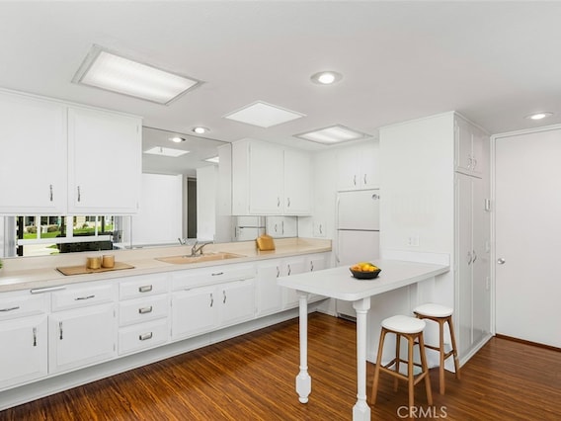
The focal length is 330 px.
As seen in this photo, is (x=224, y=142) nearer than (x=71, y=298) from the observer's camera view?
No

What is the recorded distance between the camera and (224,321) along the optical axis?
347 cm

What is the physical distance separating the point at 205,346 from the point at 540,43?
358 centimetres

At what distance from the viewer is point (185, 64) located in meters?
2.03

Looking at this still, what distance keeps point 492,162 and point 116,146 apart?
402cm

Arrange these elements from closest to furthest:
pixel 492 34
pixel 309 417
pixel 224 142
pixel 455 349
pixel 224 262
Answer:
pixel 492 34 < pixel 309 417 < pixel 455 349 < pixel 224 262 < pixel 224 142

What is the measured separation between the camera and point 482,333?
3.60m

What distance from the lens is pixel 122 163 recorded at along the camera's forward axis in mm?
2971

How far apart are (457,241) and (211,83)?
8.30 ft

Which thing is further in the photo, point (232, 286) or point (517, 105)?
point (232, 286)

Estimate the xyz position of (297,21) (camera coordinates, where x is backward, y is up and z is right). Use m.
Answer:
(-1.60, 0.91, 0.08)

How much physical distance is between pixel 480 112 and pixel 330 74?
170 cm

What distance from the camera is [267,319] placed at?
13.4ft

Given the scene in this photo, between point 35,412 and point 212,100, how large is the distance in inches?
102

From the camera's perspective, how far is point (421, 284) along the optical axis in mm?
3105

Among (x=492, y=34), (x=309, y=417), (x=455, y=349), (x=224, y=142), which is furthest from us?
(x=224, y=142)

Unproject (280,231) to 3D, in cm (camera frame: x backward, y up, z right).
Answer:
(-486, -31, 0)

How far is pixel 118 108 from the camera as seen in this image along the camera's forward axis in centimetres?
282

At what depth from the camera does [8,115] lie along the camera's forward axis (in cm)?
240

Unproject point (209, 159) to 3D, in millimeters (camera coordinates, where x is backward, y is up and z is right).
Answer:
(-4110, 634, -881)

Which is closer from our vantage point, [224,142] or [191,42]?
[191,42]

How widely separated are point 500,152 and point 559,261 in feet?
4.25

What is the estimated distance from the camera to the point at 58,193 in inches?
104
